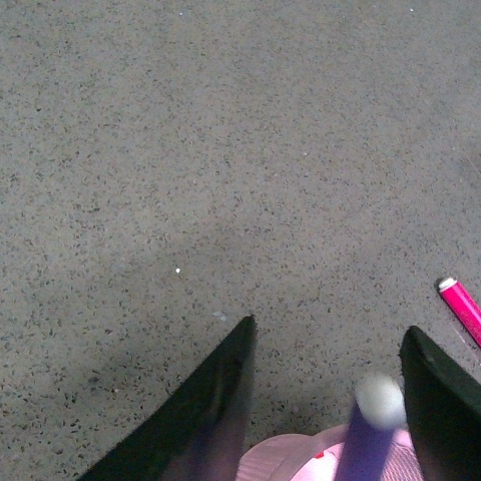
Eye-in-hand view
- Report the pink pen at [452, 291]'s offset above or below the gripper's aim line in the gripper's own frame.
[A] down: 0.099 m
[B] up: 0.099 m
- [A]
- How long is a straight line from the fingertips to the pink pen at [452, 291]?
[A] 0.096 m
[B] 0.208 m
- [B]
